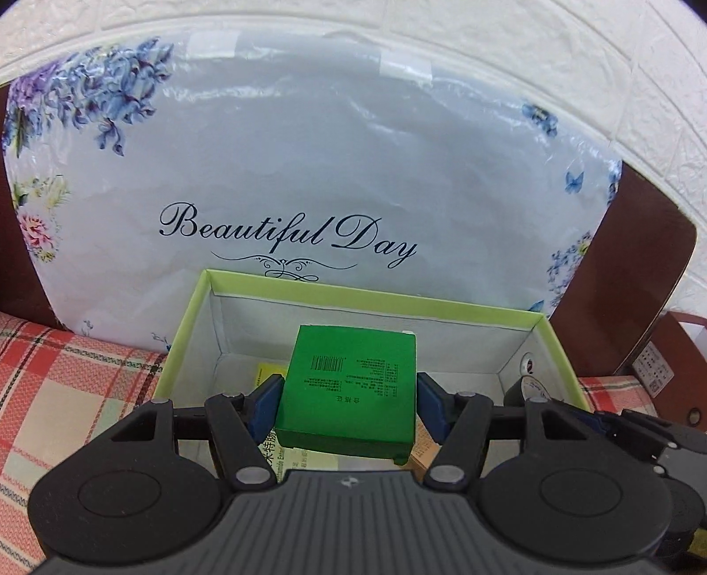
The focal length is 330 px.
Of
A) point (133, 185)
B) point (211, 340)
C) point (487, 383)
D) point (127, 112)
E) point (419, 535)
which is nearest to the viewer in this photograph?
point (419, 535)

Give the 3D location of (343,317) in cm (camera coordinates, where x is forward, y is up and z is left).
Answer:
(24.2, -1.3, 0.4)

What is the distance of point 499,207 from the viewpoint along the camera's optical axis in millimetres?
196

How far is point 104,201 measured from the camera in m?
0.171

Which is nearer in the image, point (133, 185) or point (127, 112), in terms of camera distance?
point (127, 112)

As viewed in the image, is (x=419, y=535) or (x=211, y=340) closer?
(x=419, y=535)

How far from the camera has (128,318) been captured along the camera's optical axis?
24.4cm

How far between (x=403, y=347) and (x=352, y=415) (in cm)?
4.1

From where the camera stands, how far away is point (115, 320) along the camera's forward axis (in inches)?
9.57

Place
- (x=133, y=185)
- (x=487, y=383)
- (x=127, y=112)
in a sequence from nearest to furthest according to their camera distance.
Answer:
(x=127, y=112)
(x=133, y=185)
(x=487, y=383)

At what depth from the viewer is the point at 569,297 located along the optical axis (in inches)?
9.97

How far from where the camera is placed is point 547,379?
22.9 cm

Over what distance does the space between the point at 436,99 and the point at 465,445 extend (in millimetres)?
170

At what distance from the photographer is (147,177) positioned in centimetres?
16.8

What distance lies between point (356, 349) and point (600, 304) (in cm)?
27.8

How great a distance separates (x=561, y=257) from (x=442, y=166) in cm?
13.3

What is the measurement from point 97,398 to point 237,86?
0.256 metres

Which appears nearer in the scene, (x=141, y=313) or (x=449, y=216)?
(x=449, y=216)

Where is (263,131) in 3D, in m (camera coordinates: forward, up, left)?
(0.161, 0.093, 0.047)

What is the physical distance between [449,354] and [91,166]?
31.4 centimetres

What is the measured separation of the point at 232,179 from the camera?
6.97 inches

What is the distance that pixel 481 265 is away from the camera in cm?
22.5

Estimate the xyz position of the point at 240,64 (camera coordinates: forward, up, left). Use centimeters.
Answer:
(13.5, 12.5, 5.8)
